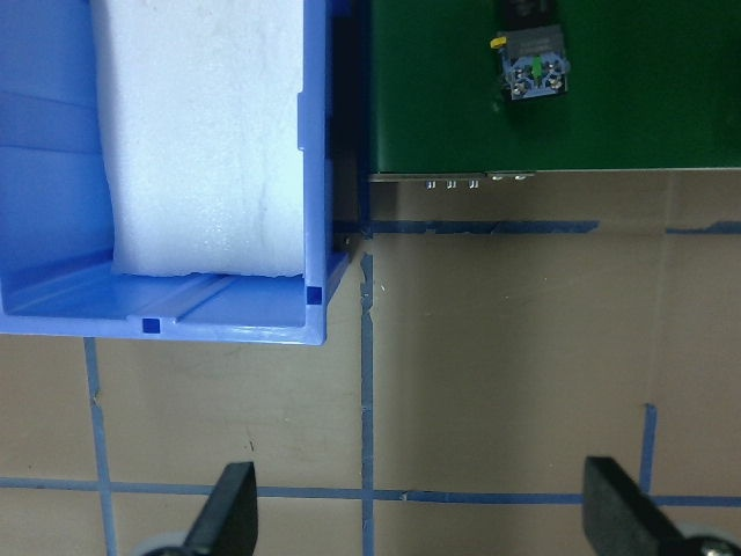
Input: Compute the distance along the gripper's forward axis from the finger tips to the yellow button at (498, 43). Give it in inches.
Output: About 7.4 inches
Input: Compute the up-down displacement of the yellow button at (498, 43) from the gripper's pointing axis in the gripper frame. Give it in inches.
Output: Up 7.1 inches
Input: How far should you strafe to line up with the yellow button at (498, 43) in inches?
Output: Right 2.4 inches
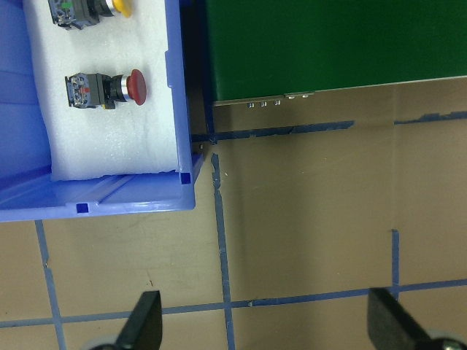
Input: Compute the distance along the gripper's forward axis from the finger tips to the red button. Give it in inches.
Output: About 8.5 inches
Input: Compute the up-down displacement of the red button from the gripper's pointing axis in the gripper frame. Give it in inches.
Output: Up 5.1 inches
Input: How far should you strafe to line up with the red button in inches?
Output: Left 4.8 inches
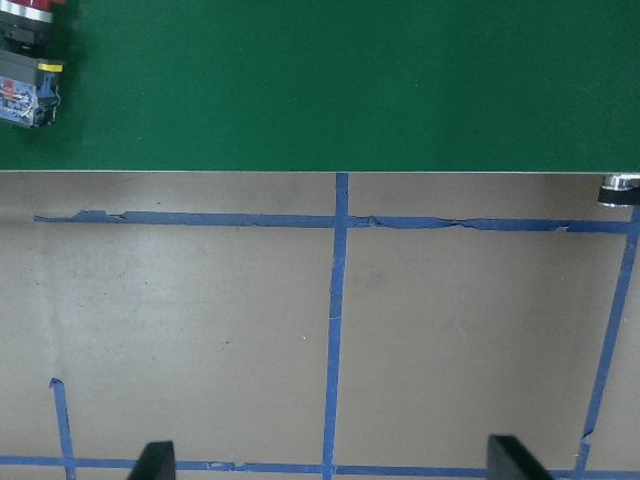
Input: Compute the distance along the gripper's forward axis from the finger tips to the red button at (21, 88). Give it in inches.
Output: About 6.2 inches
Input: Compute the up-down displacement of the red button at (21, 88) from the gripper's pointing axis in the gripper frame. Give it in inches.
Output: Up 5.7 inches
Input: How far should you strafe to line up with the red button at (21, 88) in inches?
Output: Left 6.7 inches
